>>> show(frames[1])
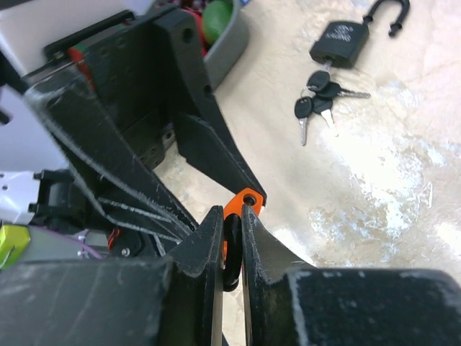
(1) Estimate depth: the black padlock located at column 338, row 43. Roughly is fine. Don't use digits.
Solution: thirty-three centimetres
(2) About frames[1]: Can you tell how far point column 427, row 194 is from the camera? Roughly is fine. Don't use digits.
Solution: twenty-seven centimetres
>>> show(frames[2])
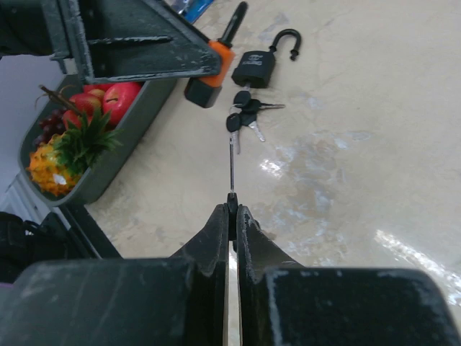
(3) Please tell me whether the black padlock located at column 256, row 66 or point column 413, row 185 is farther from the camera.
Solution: the black padlock located at column 256, row 66
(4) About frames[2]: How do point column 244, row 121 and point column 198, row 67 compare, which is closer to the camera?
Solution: point column 198, row 67
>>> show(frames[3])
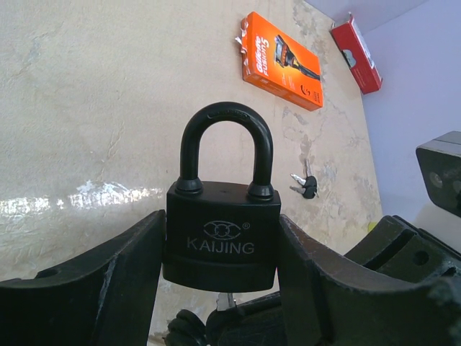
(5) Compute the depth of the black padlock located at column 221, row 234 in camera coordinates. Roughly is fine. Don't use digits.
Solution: twelve centimetres
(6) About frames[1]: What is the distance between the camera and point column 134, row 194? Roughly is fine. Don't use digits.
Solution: fourteen centimetres
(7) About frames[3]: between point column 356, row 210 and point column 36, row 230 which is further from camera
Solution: point column 356, row 210
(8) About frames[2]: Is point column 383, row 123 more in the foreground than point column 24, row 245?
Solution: yep
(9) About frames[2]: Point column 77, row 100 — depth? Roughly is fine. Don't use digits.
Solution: forty-six centimetres
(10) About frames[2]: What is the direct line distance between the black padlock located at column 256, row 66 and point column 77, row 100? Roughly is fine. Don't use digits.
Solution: thirty centimetres
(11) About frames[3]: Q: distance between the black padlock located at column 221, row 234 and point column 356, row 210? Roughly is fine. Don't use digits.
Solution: fifty-two centimetres
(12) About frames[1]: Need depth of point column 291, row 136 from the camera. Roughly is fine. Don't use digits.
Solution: thirty-seven centimetres
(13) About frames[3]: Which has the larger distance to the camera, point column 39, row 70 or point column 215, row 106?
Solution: point column 39, row 70
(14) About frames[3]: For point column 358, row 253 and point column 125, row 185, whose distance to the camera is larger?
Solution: point column 125, row 185
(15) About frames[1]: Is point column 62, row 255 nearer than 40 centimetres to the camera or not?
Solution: nope
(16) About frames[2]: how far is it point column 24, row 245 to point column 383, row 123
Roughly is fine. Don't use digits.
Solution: fifty-one centimetres
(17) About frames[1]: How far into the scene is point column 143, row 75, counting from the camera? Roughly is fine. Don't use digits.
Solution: fifteen centimetres
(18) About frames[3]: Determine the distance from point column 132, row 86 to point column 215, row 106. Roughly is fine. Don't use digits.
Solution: twenty centimetres
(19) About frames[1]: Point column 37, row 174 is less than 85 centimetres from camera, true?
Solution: yep
